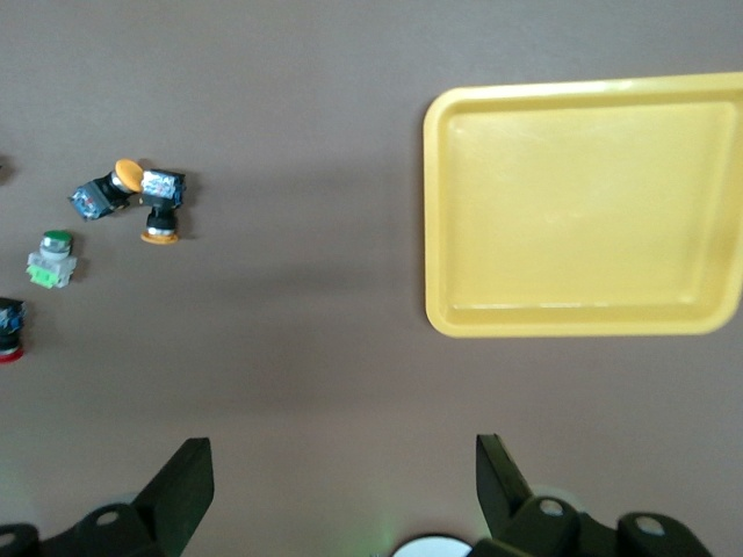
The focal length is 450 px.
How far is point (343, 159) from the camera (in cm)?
47.9
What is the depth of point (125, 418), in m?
0.619
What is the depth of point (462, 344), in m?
0.544
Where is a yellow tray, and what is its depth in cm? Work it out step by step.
Location: (588, 209)
Edges: (582, 82), (585, 335)
Apparent span = sqrt((585 - 582)^2 + (335 - 82)^2) = 253 px
Real span: about 26.5 cm
Distance = focal length * real span / apparent span = 450 * 26.5 / 253 = 47.1 cm
